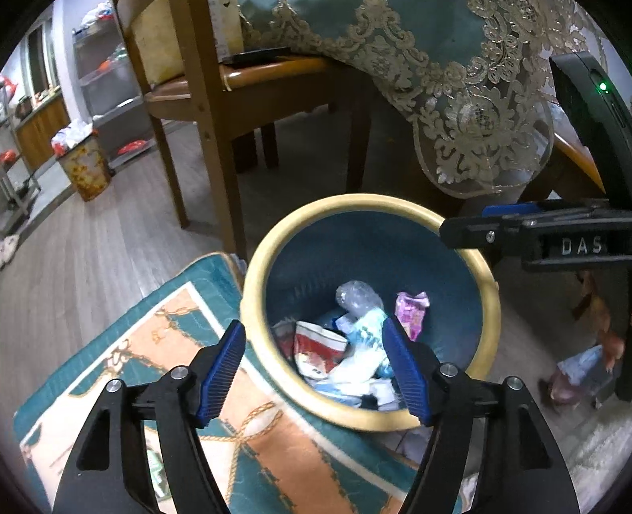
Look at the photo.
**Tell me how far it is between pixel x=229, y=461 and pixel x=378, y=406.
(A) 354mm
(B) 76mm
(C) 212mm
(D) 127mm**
C

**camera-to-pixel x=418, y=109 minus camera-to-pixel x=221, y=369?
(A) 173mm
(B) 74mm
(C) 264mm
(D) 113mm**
A

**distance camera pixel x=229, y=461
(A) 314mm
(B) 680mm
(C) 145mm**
C

